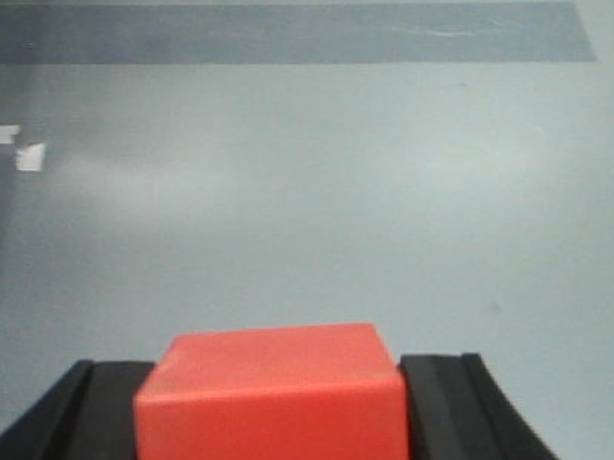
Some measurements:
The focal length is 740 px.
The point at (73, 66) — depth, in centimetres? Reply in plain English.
The point at (73, 66) appears at a camera distance of 153.2 centimetres.
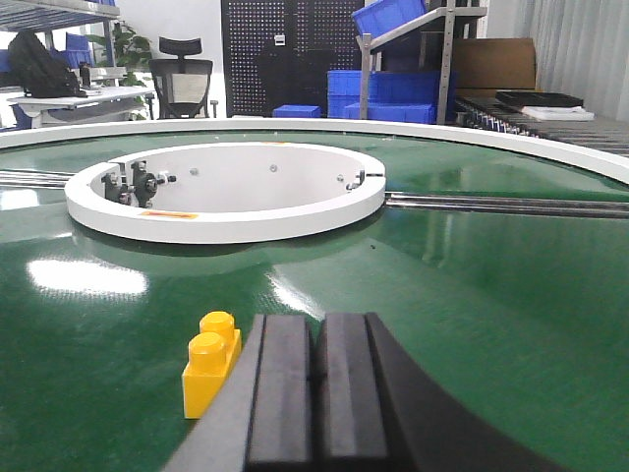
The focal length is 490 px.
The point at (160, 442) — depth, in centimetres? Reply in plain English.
The point at (160, 442) appears at a camera distance of 32.8 centimetres.
